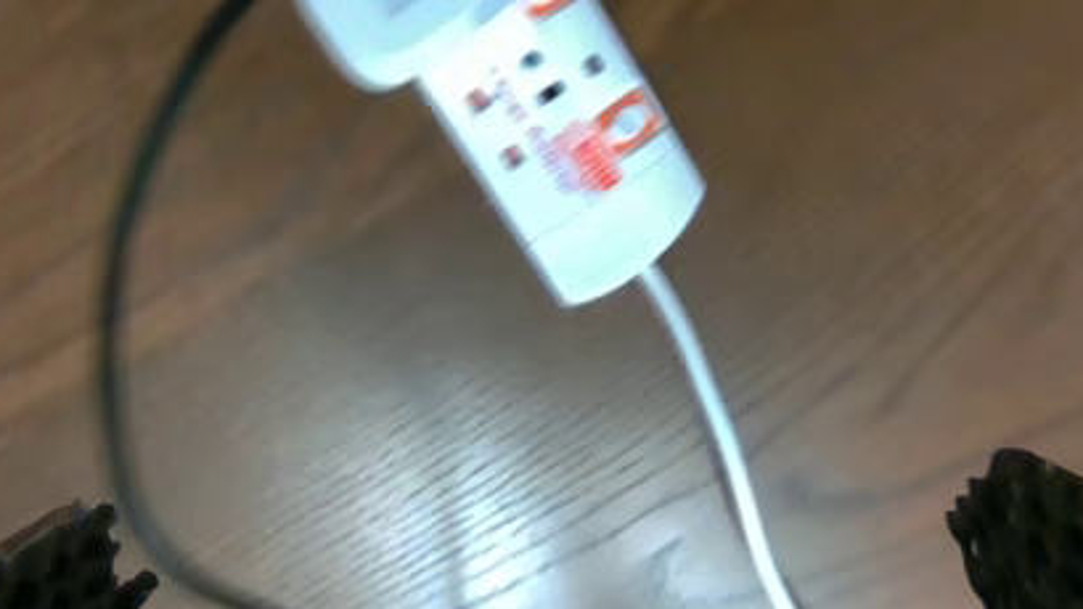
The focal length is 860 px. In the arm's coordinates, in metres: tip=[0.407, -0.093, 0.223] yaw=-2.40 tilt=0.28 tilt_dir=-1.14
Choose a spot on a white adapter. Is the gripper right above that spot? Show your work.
White adapter: pixel (454, 6)
Spot straight below the gripper: (456, 234)
Offset right in the picture ≈ -0.003 m
Offset up in the picture ≈ 0.076 m
Picture right, in the arm's axes = (cos(yaw), sin(yaw)) = (cos(-2.40), sin(-2.40)) = (-0.737, -0.675)
Picture up, in the arm's axes = (-sin(yaw), cos(yaw)) = (0.675, -0.737)
Move = offset right × picture right + offset up × picture up = -0.003 × (-0.737, -0.675) + 0.076 × (0.675, -0.737) = (0.054, -0.054) m
Target = tip + move = (0.407, -0.093) + (0.054, -0.054) = (0.461, -0.147) m
Distance to move = √(0.054² + (-0.054)²) = 0.076 m
Lined up (within 0.02 m)? 0.076 ≥ 0.02, so no
